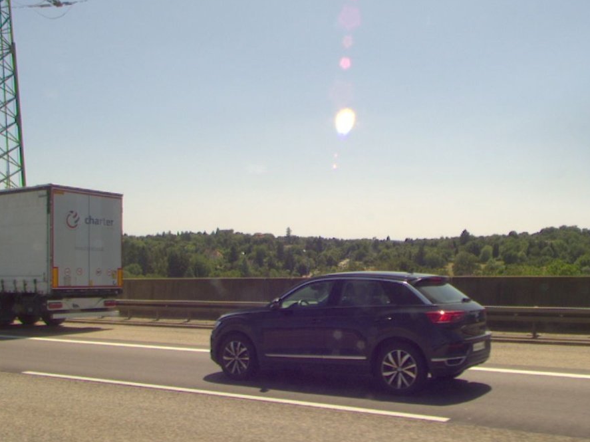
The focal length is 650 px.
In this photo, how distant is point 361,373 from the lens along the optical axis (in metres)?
8.32

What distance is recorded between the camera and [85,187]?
61.4 feet

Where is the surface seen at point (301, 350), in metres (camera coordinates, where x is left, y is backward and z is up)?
(-0.09, -8.83, -1.71)

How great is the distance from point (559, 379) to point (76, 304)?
44.8 feet

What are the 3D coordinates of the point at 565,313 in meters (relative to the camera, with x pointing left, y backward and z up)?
(-5.94, -14.07, -1.96)

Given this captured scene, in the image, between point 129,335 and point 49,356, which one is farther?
point 129,335

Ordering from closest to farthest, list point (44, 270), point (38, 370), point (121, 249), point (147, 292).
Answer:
1. point (38, 370)
2. point (44, 270)
3. point (121, 249)
4. point (147, 292)

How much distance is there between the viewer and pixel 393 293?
8.33 m

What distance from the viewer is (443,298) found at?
8258 millimetres

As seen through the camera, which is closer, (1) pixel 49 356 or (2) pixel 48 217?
(1) pixel 49 356

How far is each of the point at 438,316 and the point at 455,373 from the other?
2.30ft

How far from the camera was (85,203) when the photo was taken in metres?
18.7

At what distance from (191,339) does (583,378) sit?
9583 millimetres

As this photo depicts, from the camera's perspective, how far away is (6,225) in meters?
19.5

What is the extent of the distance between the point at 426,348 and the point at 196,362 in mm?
4987

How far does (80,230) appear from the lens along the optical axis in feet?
60.7

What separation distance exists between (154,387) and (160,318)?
1280 centimetres

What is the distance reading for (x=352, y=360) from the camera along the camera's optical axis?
836 centimetres

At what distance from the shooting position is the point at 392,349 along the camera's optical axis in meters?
8.08

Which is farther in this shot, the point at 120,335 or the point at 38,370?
the point at 120,335

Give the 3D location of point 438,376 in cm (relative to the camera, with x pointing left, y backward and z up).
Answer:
(-176, -785, -184)

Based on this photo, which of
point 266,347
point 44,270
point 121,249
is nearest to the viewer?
point 266,347

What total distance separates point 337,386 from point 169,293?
1438 centimetres
